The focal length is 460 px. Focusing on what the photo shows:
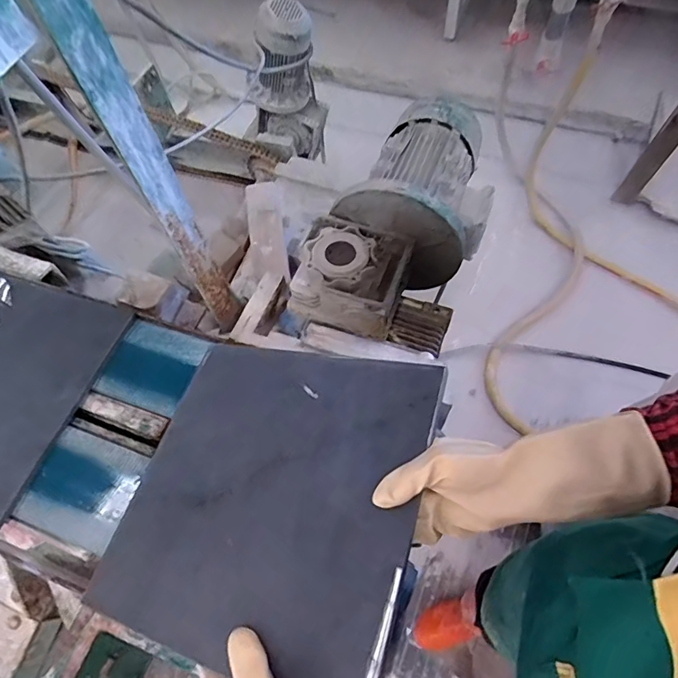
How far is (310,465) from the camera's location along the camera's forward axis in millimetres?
445

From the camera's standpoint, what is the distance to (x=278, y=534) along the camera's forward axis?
1.393ft

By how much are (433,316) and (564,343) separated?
1.264 m

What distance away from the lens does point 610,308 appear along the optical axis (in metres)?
1.622

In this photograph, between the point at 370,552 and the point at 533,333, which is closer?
the point at 370,552

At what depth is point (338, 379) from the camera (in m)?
0.483

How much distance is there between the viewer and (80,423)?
1.951 ft

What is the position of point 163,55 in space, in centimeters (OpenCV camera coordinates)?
(-72.2, -116.4, 190.0)

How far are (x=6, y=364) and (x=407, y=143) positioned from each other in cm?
62.6

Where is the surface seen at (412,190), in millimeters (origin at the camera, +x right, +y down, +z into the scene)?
(89, -180, 558)

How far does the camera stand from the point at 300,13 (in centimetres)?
115.4

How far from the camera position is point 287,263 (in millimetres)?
883

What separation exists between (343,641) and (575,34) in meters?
1.669

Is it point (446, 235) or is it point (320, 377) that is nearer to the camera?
point (320, 377)

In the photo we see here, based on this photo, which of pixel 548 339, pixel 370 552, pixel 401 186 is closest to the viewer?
pixel 370 552

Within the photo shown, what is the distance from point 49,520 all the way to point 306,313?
394 millimetres

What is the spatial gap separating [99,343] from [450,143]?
564 mm

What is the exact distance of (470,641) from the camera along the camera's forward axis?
3.429ft

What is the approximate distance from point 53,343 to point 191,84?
1.746 meters

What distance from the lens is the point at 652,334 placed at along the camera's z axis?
5.389ft

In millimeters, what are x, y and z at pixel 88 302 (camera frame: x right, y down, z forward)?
(-356, -52, 656)

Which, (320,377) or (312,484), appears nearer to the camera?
(312,484)

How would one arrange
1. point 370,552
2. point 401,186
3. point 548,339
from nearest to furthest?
point 370,552 < point 401,186 < point 548,339
